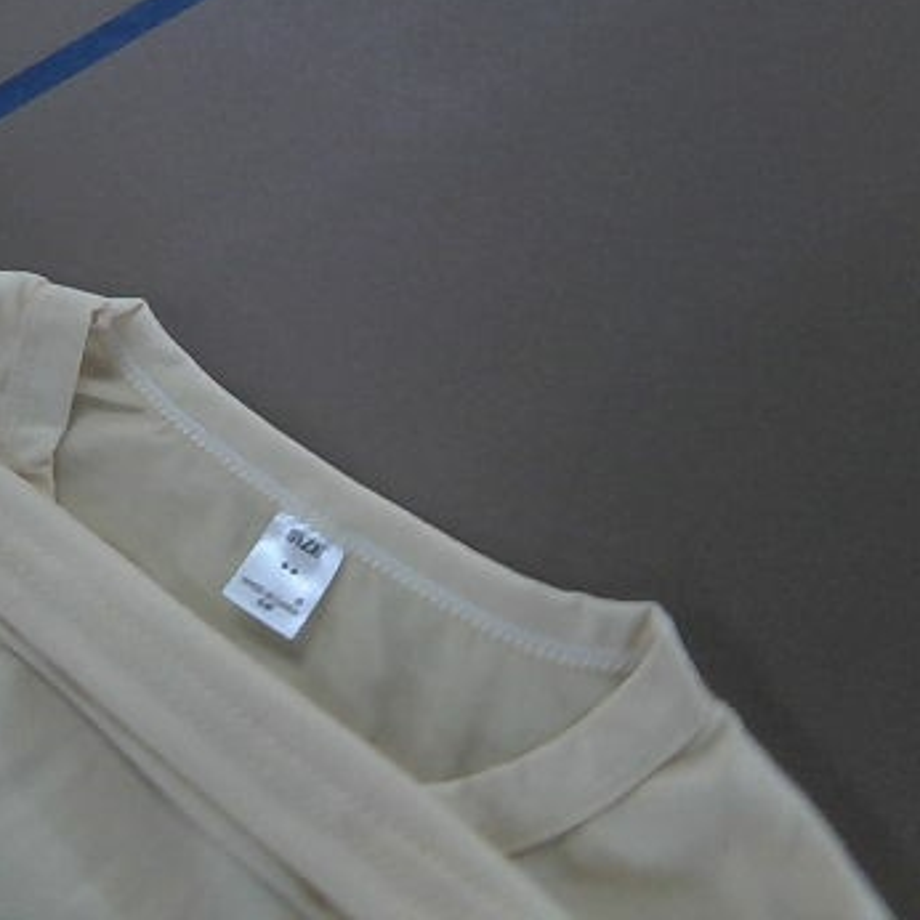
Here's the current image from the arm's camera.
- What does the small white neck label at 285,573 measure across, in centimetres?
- 2.0 centimetres
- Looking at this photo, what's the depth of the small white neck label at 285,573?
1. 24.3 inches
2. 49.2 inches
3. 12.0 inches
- 3
